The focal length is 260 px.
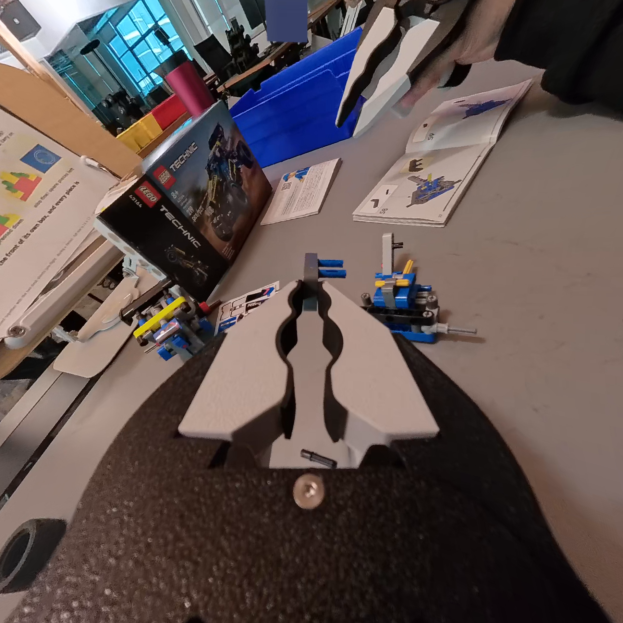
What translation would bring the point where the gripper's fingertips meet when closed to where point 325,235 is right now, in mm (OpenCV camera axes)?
(17, -79, 167)

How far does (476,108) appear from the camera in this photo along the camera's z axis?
1.060 ft

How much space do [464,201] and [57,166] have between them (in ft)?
1.524

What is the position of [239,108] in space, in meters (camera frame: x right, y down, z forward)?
(-0.163, -0.458, 0.590)

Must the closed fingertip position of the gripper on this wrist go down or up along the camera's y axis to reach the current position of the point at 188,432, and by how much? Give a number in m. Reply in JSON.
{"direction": "down", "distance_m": 0.044}

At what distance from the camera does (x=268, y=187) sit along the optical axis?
0.454 m

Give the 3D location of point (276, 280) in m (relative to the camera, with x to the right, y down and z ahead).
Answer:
(-0.041, -0.036, 0.308)

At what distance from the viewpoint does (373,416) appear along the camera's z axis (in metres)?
0.068

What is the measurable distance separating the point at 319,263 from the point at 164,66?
2.000 ft

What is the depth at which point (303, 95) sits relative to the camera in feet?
1.385

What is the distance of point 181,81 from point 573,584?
0.730m

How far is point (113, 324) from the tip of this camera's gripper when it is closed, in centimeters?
40.7

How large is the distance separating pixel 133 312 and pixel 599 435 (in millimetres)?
346

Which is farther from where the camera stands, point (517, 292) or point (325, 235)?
point (325, 235)

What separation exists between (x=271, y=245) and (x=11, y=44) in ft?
25.654

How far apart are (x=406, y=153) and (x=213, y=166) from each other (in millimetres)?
256

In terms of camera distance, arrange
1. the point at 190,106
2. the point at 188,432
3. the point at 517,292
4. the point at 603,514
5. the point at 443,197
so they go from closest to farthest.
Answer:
the point at 188,432
the point at 603,514
the point at 517,292
the point at 443,197
the point at 190,106

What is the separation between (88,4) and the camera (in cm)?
499.4

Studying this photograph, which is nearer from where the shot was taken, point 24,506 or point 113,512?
point 113,512

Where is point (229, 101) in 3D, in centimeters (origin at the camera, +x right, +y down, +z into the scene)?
(-89.4, -228.7, 284.1)

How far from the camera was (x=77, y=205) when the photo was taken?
1.036 ft

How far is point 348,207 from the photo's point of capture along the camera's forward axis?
33.5 centimetres

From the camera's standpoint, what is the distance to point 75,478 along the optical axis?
0.255m

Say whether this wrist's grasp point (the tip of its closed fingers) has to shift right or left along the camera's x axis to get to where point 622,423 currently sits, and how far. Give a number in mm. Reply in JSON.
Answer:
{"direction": "right", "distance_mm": 147}

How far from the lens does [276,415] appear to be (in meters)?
0.069

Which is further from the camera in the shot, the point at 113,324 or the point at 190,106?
the point at 190,106

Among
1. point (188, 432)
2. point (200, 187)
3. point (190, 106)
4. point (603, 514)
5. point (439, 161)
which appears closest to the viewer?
point (188, 432)
